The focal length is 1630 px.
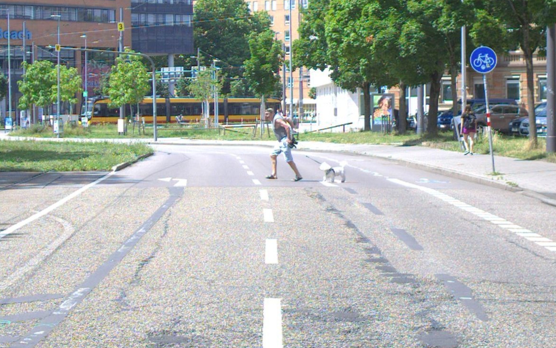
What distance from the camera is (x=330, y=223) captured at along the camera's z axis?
2330 cm

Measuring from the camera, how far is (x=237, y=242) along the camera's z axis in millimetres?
19538

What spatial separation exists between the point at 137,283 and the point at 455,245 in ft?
18.9

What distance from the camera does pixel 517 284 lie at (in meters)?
15.2

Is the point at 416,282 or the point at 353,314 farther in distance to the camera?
the point at 416,282

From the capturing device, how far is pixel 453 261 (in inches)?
689

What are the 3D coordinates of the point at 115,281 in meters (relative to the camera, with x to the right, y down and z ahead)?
(-1.50, 0.98, 15.00)

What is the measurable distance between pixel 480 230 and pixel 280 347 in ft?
37.5

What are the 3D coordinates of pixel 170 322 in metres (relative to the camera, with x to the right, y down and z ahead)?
(-0.80, 1.10, 12.23)

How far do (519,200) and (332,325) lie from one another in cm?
1824

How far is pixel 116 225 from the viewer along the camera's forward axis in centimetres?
2237

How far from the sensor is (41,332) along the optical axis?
11.6 metres

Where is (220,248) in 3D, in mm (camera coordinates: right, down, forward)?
(-646, 838, 18371)

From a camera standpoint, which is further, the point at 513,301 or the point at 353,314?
the point at 513,301

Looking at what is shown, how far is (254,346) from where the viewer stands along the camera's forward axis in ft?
36.7

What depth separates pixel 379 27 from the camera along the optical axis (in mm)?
68093

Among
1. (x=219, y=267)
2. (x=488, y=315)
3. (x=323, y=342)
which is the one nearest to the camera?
(x=323, y=342)

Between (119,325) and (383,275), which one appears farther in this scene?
(383,275)

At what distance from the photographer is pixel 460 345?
11330 millimetres

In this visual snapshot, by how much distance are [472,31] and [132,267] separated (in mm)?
47641

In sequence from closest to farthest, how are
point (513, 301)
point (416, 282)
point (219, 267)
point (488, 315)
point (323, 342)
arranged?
point (323, 342)
point (488, 315)
point (513, 301)
point (416, 282)
point (219, 267)

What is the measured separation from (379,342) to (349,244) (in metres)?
7.88

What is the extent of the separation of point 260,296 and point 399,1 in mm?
55902
